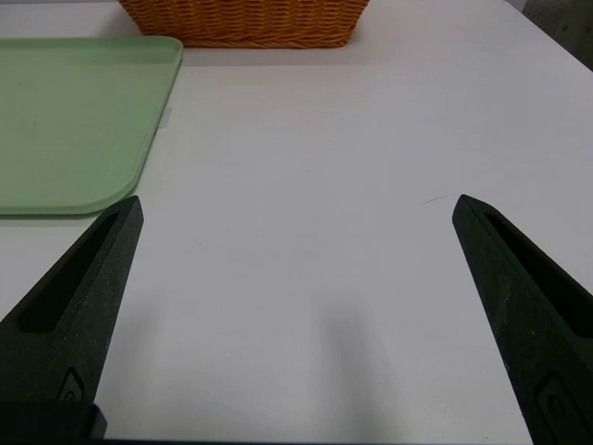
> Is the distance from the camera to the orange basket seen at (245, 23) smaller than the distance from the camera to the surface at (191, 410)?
No
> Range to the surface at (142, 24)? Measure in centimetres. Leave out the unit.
41
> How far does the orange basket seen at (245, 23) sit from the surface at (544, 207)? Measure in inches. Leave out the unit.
13
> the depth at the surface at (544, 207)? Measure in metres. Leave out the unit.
0.27
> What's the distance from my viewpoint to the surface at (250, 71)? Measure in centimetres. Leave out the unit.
40
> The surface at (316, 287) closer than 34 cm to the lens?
Yes
